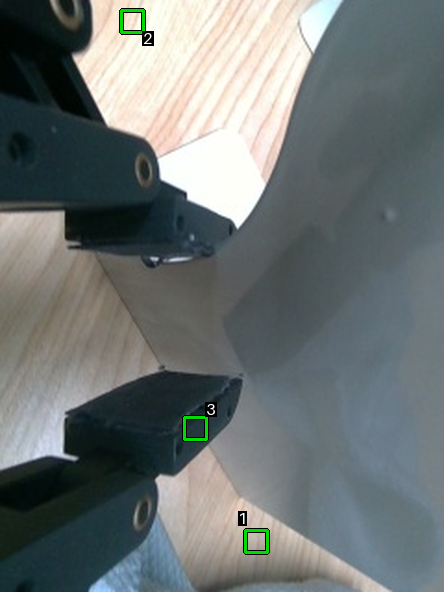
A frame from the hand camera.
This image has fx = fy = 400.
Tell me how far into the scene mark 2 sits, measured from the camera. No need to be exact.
Roughly 15 cm.
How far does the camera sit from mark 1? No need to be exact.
The camera is 18 cm from mark 1.
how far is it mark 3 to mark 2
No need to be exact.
Approximately 15 cm.
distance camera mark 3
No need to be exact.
Roughly 8 cm from the viewpoint.
